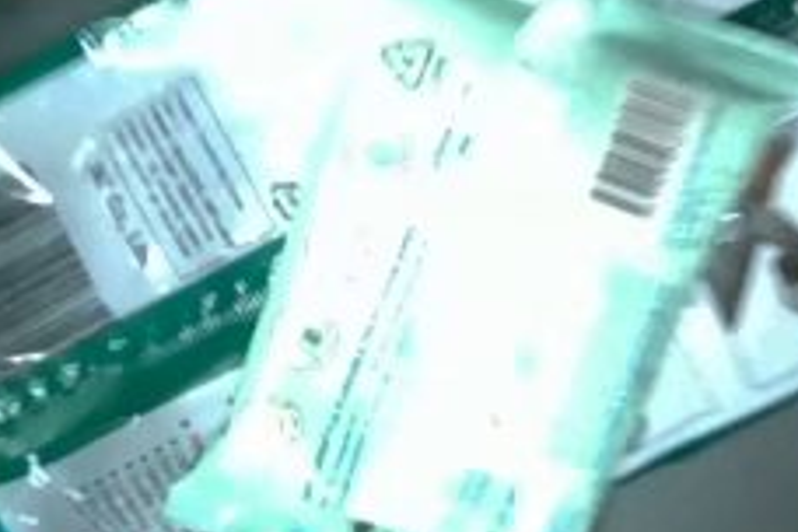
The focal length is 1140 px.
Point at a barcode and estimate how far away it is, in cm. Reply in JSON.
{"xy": [659, 113], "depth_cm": 21.3}
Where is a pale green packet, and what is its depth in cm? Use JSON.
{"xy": [526, 183], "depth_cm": 21.1}
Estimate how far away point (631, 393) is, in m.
0.222
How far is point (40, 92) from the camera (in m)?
0.226
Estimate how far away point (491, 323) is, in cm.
21.7
